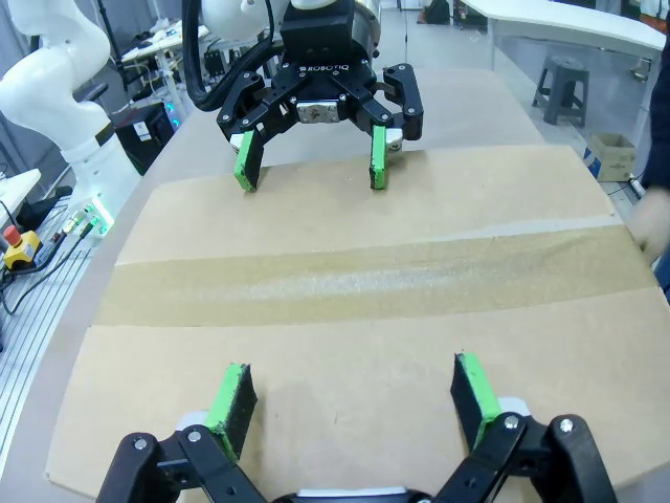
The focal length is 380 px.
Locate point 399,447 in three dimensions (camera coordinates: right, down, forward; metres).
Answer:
(0.027, 0.070, 0.133)

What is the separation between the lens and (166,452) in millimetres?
88

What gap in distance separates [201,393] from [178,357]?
26mm

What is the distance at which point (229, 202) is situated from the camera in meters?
0.259

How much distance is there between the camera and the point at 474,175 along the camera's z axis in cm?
24.1

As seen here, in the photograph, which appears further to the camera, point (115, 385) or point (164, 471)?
point (115, 385)

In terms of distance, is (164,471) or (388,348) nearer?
(164,471)

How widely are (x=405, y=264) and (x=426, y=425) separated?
86 millimetres

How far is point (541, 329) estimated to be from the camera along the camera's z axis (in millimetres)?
158

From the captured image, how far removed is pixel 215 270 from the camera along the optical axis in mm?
215

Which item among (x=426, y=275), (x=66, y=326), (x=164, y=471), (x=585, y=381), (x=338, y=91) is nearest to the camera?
(x=164, y=471)

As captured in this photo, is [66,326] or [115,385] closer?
[115,385]

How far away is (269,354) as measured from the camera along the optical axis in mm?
170

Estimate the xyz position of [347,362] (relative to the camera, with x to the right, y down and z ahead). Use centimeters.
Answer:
(0.8, 4.3, 16.2)

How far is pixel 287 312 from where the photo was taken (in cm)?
18.6

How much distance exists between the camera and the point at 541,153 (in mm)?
255

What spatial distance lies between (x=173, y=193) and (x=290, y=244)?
0.131m

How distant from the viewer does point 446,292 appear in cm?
18.0

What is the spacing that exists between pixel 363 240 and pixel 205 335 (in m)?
0.099

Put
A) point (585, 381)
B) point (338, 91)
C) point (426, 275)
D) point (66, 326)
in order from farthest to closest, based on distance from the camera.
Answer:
point (66, 326) > point (338, 91) > point (426, 275) > point (585, 381)

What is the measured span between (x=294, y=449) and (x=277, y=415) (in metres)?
0.017

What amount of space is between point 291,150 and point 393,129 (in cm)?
31.9

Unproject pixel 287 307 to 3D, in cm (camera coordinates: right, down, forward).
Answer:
(-2.1, 2.2, 18.8)
